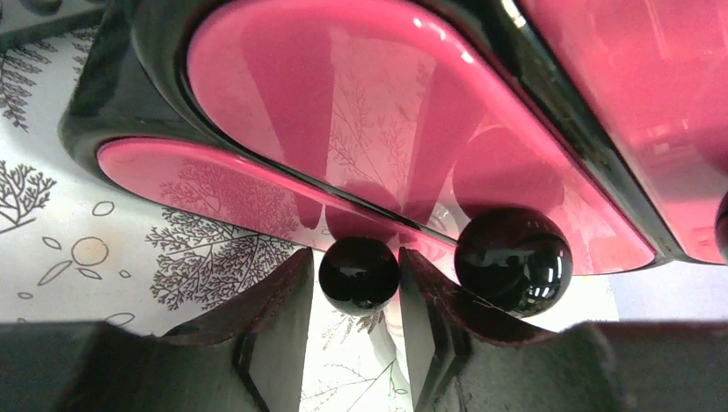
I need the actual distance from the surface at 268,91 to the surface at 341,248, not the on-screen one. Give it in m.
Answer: Estimated: 0.083 m.
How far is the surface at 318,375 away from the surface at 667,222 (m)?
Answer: Looks like 0.138 m.
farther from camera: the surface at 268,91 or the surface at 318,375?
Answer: The surface at 318,375 is the farther one.
